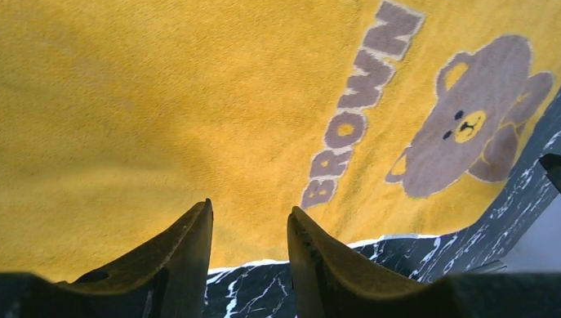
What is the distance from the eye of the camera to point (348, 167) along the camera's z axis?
0.860 ft

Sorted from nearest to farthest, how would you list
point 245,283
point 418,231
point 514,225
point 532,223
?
point 245,283, point 418,231, point 514,225, point 532,223

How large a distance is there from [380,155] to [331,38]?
0.117 meters

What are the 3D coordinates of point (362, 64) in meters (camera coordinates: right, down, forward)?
(0.048, -0.055, 0.212)

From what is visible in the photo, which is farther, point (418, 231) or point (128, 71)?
point (418, 231)

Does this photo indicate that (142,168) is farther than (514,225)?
No

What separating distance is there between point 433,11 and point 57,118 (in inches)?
8.47

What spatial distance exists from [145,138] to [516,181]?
0.528 m

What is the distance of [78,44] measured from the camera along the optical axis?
0.125 m

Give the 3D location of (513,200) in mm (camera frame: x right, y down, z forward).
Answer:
(353, 64, 560)

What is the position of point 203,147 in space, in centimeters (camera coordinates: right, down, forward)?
(-4.0, -0.6, 18.1)

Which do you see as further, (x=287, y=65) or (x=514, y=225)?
(x=514, y=225)

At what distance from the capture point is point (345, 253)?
0.091m

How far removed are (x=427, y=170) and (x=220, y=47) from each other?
24.6 centimetres

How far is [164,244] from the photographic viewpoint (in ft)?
0.310

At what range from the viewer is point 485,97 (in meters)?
0.320

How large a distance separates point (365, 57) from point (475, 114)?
0.171 meters

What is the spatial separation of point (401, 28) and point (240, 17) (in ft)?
0.358

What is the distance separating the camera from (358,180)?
27.8cm

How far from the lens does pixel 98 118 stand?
0.468 feet

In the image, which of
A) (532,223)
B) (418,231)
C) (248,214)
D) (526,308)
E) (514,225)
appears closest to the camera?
(526,308)

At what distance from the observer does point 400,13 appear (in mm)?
209

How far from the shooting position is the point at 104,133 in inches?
5.83
